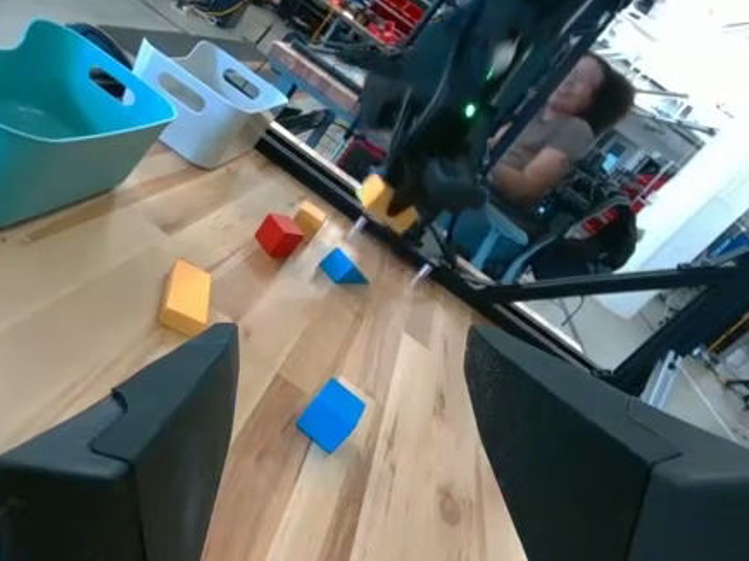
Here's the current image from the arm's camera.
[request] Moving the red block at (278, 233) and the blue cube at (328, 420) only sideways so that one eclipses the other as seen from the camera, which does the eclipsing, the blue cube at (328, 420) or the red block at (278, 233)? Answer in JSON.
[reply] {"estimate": "the blue cube"}
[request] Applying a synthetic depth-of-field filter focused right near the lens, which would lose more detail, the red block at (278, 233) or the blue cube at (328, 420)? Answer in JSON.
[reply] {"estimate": "the red block"}
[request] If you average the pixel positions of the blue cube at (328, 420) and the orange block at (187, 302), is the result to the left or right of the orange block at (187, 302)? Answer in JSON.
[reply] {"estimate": "right"}
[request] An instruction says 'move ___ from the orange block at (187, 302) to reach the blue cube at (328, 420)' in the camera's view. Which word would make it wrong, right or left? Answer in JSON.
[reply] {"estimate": "left"}
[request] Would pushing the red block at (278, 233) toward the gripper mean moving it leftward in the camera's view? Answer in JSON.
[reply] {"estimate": "no"}
